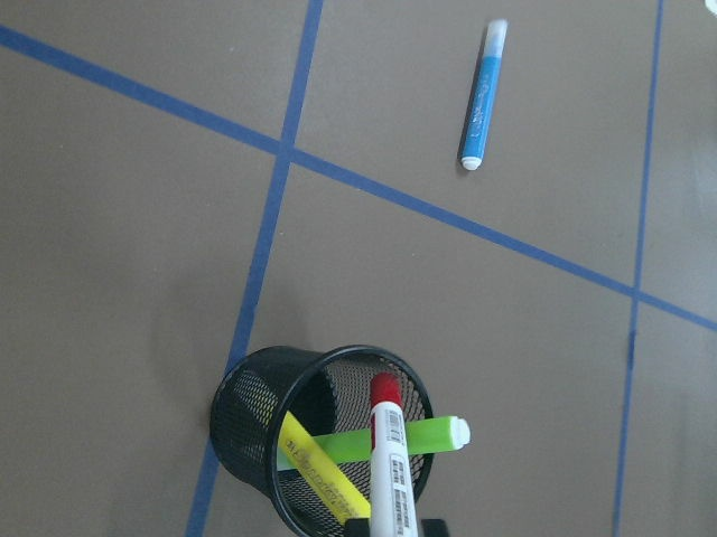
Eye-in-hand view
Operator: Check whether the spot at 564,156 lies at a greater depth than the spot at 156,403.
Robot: yes
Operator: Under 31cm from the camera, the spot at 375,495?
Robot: yes
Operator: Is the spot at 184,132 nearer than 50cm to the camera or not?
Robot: yes
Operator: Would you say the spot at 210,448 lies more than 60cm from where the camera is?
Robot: no
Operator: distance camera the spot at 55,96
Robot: 27.0cm
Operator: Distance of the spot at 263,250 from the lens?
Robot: 32.4cm
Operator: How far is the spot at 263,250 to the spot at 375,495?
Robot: 19.2cm
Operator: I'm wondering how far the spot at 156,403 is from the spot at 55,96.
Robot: 17.1cm
